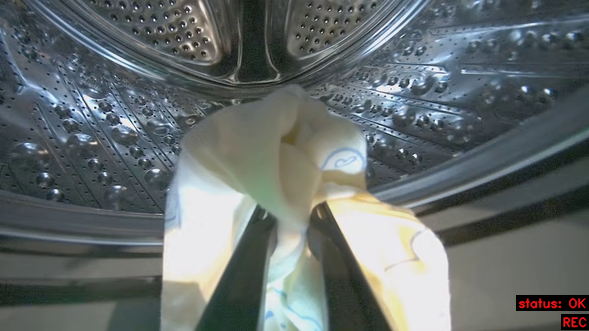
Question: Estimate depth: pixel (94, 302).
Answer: About 111 millimeters

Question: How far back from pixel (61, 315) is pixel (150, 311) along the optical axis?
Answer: About 25 millimeters

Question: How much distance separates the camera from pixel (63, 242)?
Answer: About 114 millimeters

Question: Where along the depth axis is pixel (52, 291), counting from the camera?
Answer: About 101 millimeters

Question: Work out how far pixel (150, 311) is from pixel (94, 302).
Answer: About 28 millimeters

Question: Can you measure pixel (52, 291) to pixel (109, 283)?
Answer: About 24 millimeters

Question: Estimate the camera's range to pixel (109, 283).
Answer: About 119 millimeters

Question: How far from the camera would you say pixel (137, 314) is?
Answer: About 119 millimeters

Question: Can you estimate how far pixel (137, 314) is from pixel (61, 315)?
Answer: About 34 millimeters

